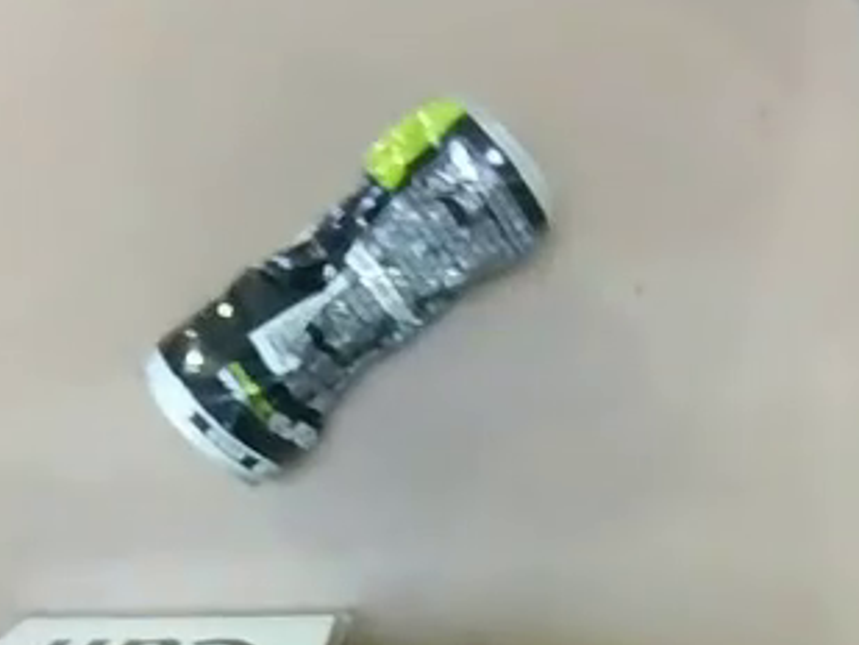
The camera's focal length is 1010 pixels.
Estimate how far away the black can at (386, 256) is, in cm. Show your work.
Physical size ≈ 13.1 cm
Edge pixels: (186, 440), (515, 140)
Size in pixels = √((515 - 186)² + (440 - 140)²) = 445 px
Distance from the camera = focal length · physical size / size in pixels = 1010 · 13.1 / 445 = 29.7 cm
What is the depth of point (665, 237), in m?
0.322
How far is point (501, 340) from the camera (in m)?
0.329
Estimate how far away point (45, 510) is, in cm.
35.2
